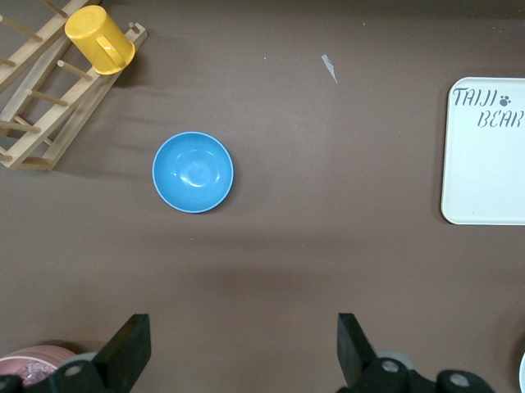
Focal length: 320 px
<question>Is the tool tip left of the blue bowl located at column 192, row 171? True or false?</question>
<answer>False.</answer>
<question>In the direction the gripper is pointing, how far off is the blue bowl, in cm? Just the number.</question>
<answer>40.8</answer>
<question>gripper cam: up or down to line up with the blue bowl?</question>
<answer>up</answer>
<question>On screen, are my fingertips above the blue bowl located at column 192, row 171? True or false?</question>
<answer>False.</answer>
